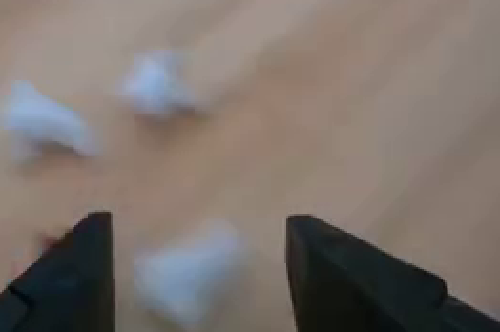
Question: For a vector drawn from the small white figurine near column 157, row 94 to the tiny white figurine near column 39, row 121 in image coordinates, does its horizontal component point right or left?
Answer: Left.

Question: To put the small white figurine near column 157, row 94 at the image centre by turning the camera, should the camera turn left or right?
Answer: Left.

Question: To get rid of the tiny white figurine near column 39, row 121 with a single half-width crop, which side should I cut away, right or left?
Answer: Left.

